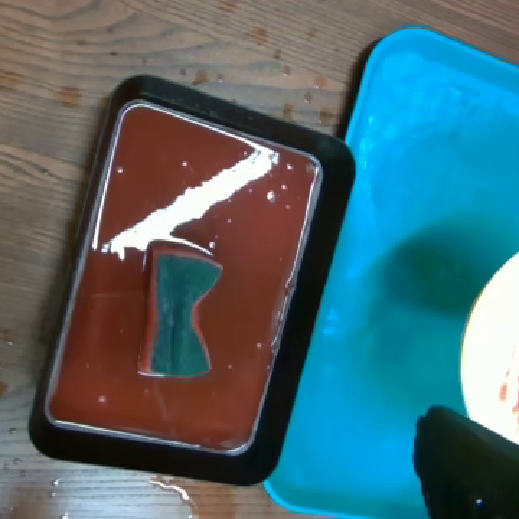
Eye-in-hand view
**Question:** To center the gripper on the tray @ (500, 159), go left or right? Reply in plain English.
**Answer:** To center on the tray @ (500, 159), the arm must translate right.

**Question:** If the gripper moves 10 cm in the direction it points, is it still short of the tray @ (500, 159), or not? (yes/no)
**Answer:** yes

